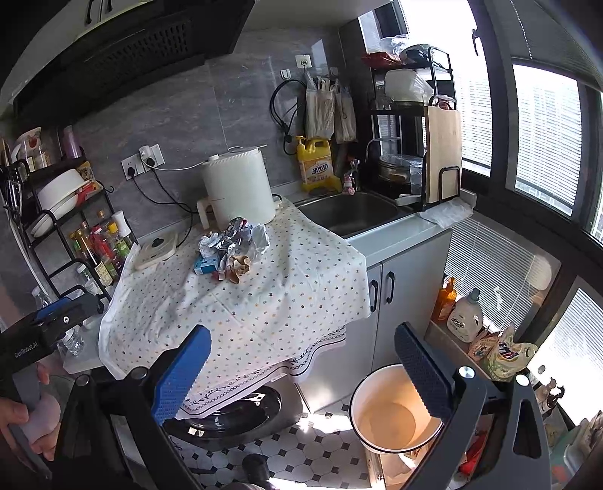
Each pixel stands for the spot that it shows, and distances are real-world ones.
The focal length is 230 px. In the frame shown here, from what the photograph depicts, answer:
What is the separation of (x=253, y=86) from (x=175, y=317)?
2.834 ft

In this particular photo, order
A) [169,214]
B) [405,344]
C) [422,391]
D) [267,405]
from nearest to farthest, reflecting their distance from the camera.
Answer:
[422,391]
[405,344]
[267,405]
[169,214]

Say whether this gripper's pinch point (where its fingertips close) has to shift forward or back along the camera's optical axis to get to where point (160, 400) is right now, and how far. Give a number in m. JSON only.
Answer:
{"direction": "back", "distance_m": 0.070}

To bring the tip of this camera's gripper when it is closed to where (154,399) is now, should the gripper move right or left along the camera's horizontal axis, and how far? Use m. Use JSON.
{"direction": "left", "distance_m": 0.053}

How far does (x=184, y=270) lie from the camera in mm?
628

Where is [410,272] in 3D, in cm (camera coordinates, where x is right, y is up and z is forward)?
(34.4, -4.4, 67.0)

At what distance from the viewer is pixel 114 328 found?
0.44 metres

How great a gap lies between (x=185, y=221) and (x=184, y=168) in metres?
0.22

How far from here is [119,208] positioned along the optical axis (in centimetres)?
72.4

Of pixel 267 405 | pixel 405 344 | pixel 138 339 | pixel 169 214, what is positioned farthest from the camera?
pixel 169 214

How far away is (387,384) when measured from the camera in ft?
1.82

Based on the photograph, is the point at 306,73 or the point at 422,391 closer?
the point at 422,391

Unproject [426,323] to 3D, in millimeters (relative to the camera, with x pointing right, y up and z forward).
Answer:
(574, -298, 927)

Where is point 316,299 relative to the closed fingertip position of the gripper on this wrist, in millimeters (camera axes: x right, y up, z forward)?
(33, -56, 389)

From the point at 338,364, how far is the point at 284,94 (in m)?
1.08

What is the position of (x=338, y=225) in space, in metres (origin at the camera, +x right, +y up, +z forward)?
(0.159, 0.137, 0.964)

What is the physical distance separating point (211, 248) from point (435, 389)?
64.7 centimetres

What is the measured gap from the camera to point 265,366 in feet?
1.79

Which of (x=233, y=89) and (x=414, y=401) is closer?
(x=414, y=401)

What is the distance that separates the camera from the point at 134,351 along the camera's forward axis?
1.311 feet

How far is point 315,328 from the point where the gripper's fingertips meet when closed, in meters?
0.44

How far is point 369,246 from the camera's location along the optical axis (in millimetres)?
572

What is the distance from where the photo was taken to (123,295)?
0.57 meters

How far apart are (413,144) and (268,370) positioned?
1040 millimetres

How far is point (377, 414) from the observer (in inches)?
23.15

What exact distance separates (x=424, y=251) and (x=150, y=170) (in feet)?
3.38

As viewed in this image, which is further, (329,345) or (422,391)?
(329,345)
